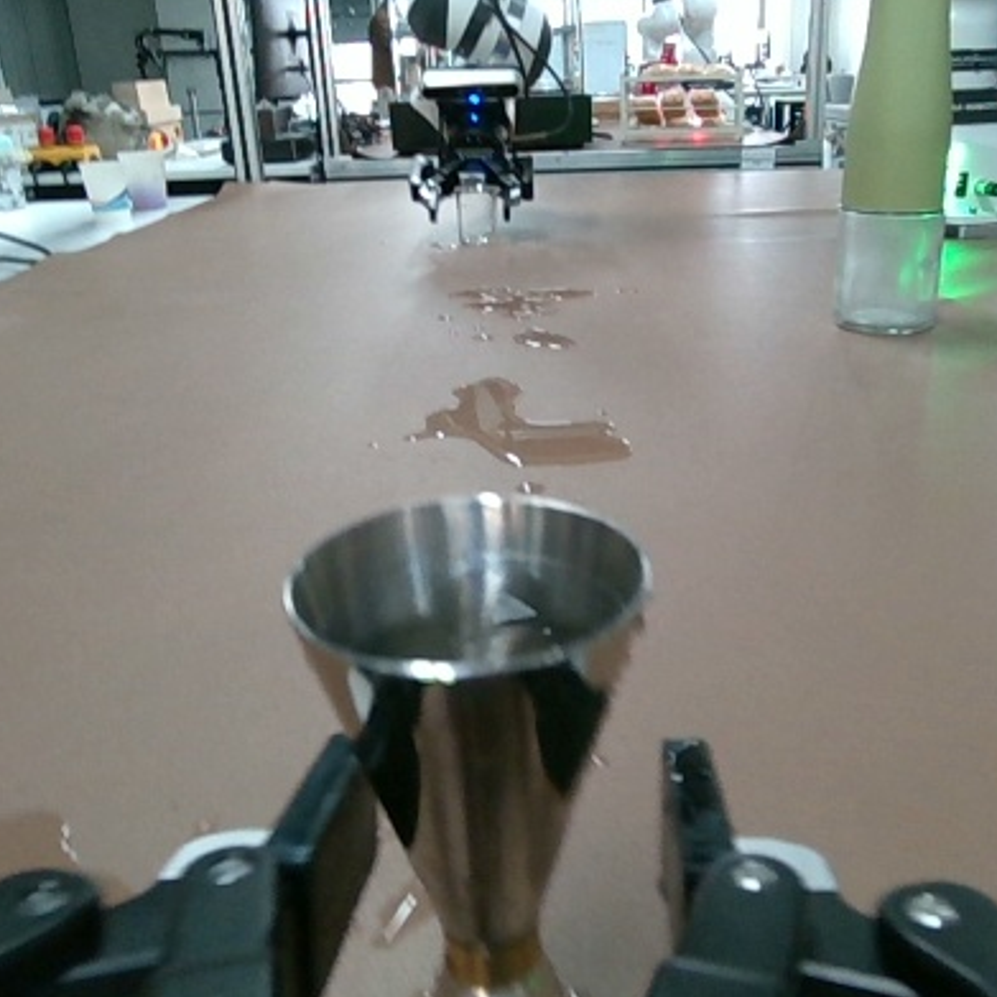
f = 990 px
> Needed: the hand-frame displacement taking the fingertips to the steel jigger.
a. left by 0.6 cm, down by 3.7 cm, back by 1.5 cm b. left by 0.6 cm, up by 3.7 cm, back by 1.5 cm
b
